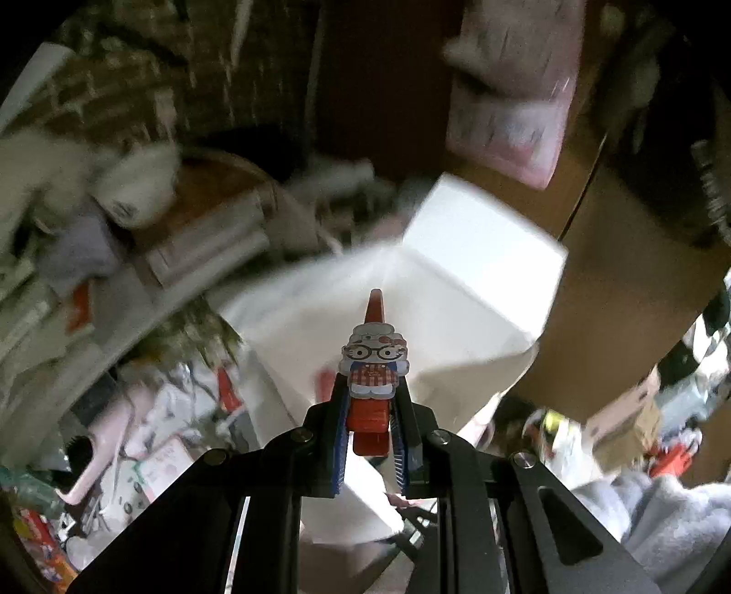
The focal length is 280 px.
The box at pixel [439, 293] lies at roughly 0.230 metres from the camera.
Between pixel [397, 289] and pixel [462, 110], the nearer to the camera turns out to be pixel [397, 289].
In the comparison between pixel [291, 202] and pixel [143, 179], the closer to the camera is pixel [143, 179].
